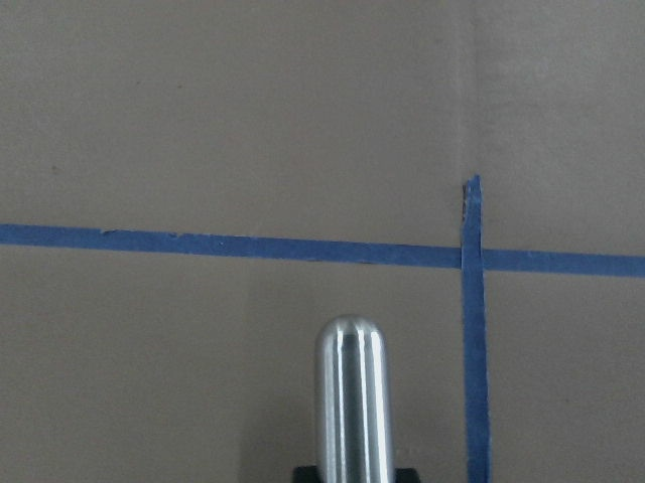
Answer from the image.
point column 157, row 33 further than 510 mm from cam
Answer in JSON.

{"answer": false}

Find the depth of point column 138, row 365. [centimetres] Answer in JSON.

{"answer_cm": 19.8}

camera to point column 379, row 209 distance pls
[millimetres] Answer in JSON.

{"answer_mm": 218}

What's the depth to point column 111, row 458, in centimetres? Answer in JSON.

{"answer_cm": 18.8}

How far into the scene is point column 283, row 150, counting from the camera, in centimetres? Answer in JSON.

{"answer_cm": 22.6}

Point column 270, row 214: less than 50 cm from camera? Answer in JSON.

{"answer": true}

